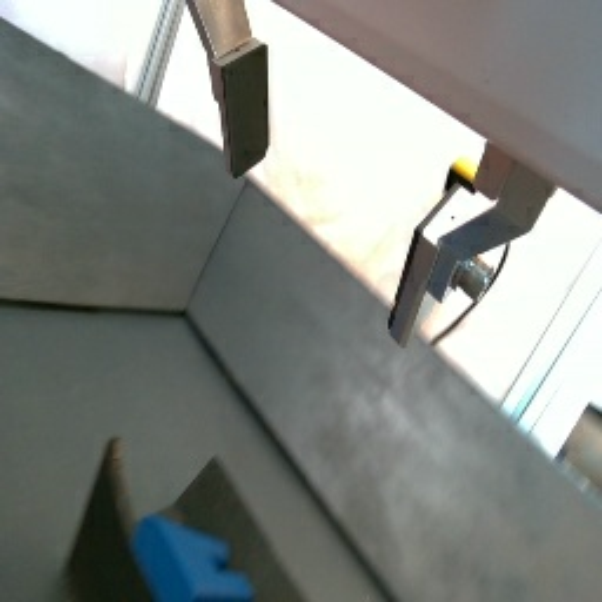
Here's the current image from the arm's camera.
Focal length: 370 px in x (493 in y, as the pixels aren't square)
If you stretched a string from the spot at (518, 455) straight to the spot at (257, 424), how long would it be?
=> Around 0.283 metres.
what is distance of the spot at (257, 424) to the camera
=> Looks like 0.422 metres.
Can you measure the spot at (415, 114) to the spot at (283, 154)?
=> roughly 0.238 metres
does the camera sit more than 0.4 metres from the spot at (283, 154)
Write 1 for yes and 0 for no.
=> 1
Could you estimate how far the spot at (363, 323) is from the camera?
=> It's about 0.477 metres away.
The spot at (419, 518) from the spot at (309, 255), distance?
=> Around 0.293 metres, point to point.
